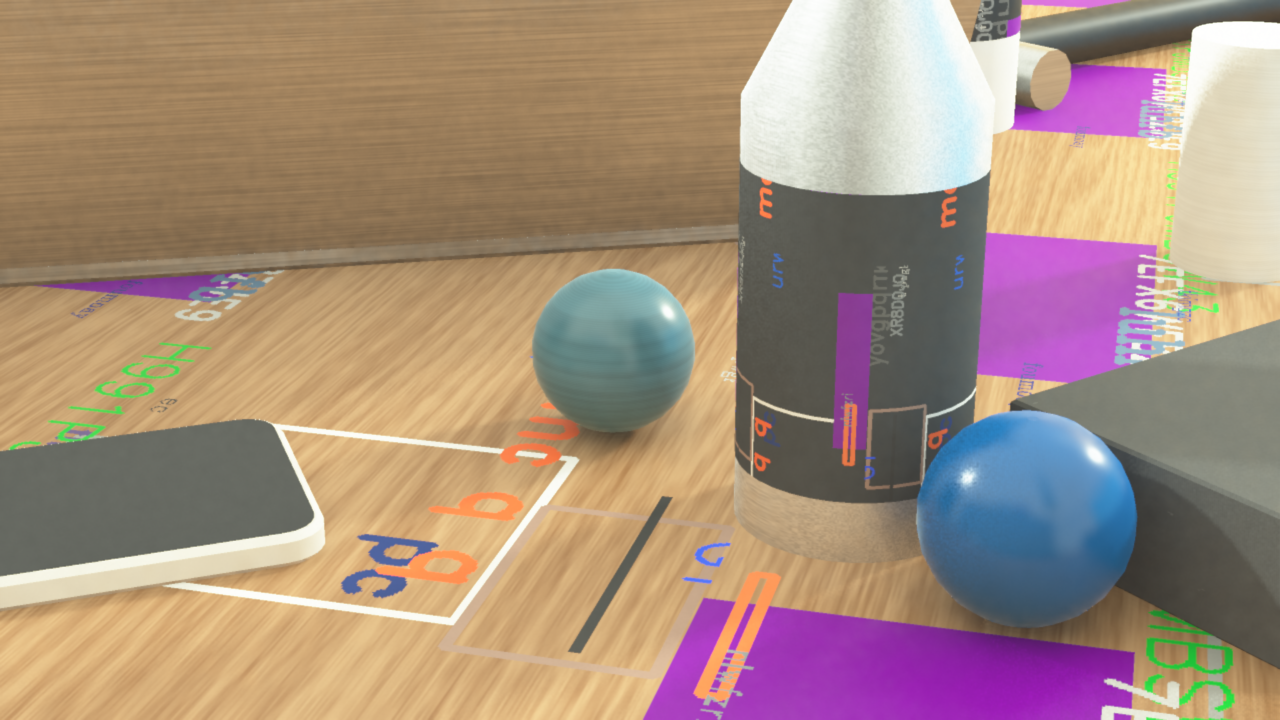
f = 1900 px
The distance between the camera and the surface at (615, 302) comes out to 48.2 centimetres.
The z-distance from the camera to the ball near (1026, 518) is 38.0 centimetres.
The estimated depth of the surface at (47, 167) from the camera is 58.2 centimetres.
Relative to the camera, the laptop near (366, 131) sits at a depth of 59.4 centimetres.
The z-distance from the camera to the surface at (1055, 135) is 79.5 centimetres.
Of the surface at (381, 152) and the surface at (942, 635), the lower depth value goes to the surface at (942, 635).
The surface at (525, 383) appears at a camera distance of 53.6 centimetres.
